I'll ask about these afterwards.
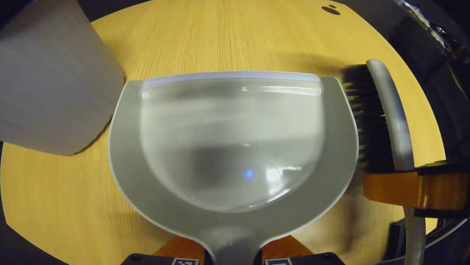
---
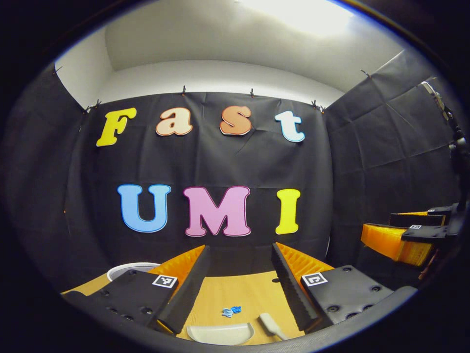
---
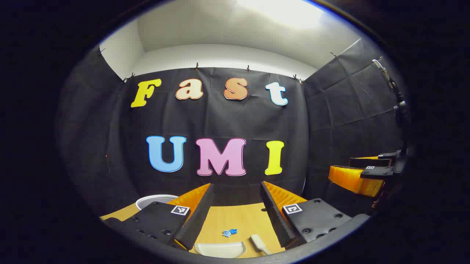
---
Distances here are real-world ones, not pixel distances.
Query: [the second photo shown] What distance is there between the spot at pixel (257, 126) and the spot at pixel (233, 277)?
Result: Around 101.2 centimetres
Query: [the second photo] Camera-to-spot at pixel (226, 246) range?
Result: Around 75.4 centimetres
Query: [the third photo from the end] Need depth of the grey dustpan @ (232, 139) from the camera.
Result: Around 14.5 centimetres
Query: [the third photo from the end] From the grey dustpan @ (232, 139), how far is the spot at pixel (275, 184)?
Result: Around 5.3 centimetres
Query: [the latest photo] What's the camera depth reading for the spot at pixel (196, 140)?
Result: Around 75.4 centimetres
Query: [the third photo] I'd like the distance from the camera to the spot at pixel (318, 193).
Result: Around 64.2 centimetres
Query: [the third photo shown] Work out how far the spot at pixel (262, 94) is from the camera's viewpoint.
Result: Around 87.1 centimetres
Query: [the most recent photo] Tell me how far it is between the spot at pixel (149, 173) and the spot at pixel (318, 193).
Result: Around 133.7 centimetres
